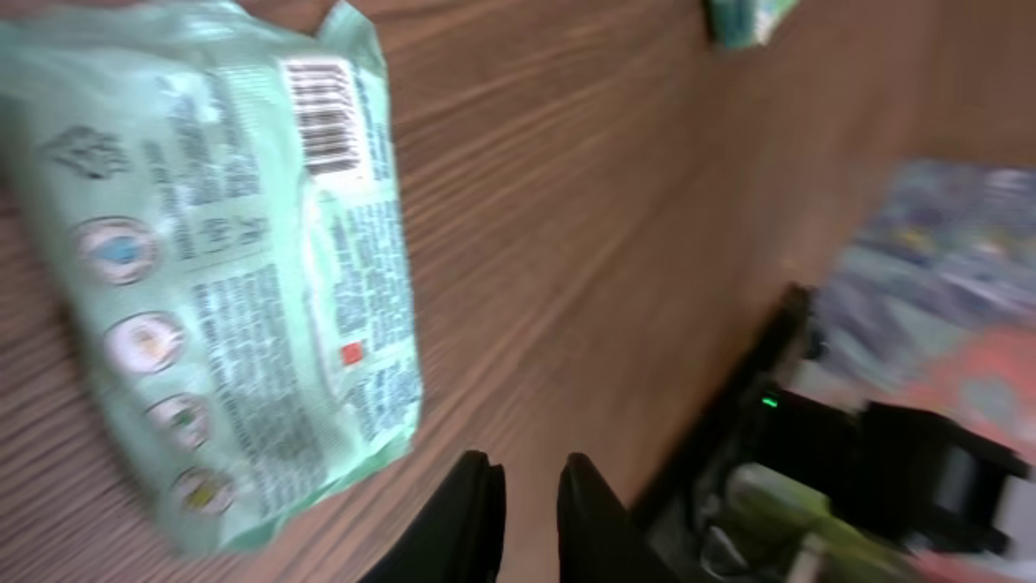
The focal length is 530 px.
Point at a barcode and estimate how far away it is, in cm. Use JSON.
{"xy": [321, 86], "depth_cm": 11.5}
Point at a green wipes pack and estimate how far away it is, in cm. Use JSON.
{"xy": [199, 164], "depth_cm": 9.9}
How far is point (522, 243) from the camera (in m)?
0.208
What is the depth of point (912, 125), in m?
0.699
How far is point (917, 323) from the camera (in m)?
0.866
